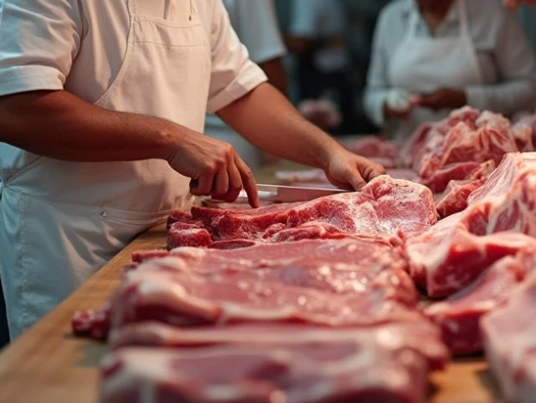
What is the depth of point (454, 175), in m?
3.943
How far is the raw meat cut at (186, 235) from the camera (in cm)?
297.5
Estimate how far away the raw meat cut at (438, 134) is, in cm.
452.0
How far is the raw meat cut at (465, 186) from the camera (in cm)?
329.9
